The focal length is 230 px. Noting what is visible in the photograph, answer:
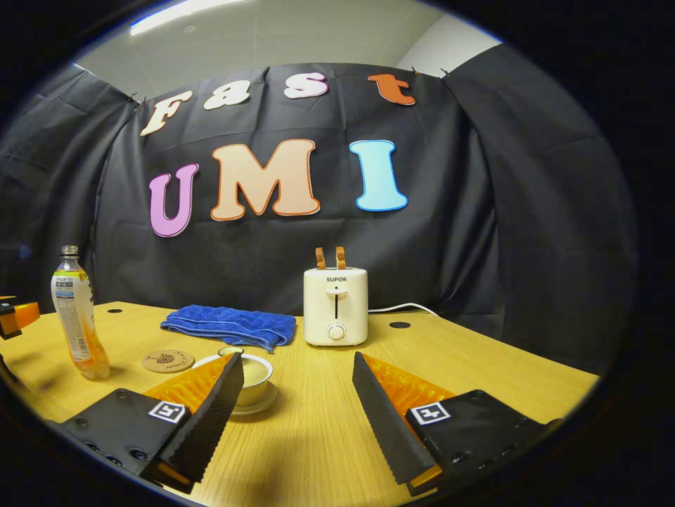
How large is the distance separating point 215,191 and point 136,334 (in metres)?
0.600

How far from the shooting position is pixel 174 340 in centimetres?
36.2

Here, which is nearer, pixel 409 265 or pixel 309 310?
pixel 309 310

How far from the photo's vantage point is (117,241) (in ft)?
2.052

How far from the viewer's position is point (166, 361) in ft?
0.821

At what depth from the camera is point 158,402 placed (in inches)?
1.97

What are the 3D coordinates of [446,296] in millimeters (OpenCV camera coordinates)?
(378, 163, 700)

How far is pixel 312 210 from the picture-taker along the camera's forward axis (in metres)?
0.724

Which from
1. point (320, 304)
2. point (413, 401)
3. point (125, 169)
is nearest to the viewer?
point (413, 401)

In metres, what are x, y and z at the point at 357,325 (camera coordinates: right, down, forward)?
(0.043, 0.159, 0.420)

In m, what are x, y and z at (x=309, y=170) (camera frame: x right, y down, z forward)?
(-0.087, -0.325, 0.721)

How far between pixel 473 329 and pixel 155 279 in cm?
124.3

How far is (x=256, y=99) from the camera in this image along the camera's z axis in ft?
2.361

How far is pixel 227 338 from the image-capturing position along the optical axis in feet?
1.309

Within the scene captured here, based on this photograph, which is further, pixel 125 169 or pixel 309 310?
pixel 125 169

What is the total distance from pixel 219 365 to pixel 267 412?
15.3cm

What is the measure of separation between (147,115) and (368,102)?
1.185m

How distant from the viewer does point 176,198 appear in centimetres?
70.6

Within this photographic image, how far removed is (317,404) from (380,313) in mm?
525

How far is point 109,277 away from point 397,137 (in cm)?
137.5

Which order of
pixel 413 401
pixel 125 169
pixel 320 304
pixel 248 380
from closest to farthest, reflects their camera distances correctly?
pixel 413 401, pixel 248 380, pixel 320 304, pixel 125 169

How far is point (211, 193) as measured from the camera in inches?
27.41
